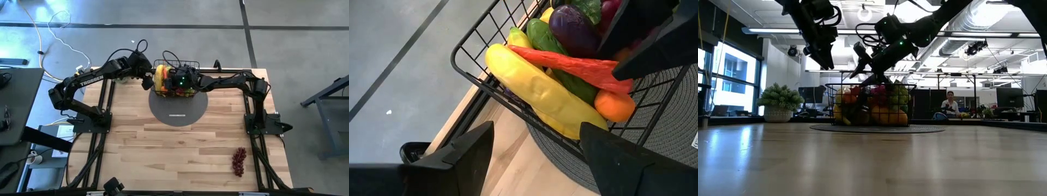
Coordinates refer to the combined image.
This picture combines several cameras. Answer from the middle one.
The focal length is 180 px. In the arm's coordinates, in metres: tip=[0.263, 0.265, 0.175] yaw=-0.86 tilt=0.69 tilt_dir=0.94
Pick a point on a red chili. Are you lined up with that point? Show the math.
Red chili: pixel (567, 64)
Spot straight below the gripper: (552, 147)
Gap right in the image ≈ 0.024 m
Gap up in the image ≈ 0.078 m
Image right, in the arm's axes = (cos(yaw), sin(yaw)) = (cos(-0.86), sin(-0.86)) = (0.652, -0.758)
Image up, in the arm's axes = (-sin(yaw), cos(yaw)) = (0.758, 0.652)
Move = gap right × image right + gap up × image up = 0.024 × (0.652, -0.758) + 0.078 × (0.758, 0.652) = (0.075, 0.033) m
Goal = tip + move = (0.263, 0.265) + (0.075, 0.033) = (0.338, 0.298) m
Length of the move = √(0.075² + 0.033²) = 0.082 m
Lined up (within 0.02 m)? 0.082 ≥ 0.02, so no
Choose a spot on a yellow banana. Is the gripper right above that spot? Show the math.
Yellow banana: pixel (539, 93)
Spot straight below the gripper: (552, 147)
Gap right in the image ≈ -0.006 m
Gap up in the image ≈ 0.045 m
Image right, in the arm's axes = (cos(yaw), sin(yaw)) = (cos(-0.86), sin(-0.86)) = (0.652, -0.758)
Image up, in the arm's axes = (-sin(yaw), cos(yaw)) = (0.758, 0.652)
Move = gap right × image right + gap up × image up = -0.006 × (0.652, -0.758) + 0.045 × (0.758, 0.652) = (0.030, 0.034) m
Goal = tip + move = (0.263, 0.265) + (0.030, 0.034) = (0.293, 0.299) m
Length of the move = √(0.030² + 0.034²) = 0.045 m
Lined up (within 0.02 m)? 0.045 ≥ 0.02, so no
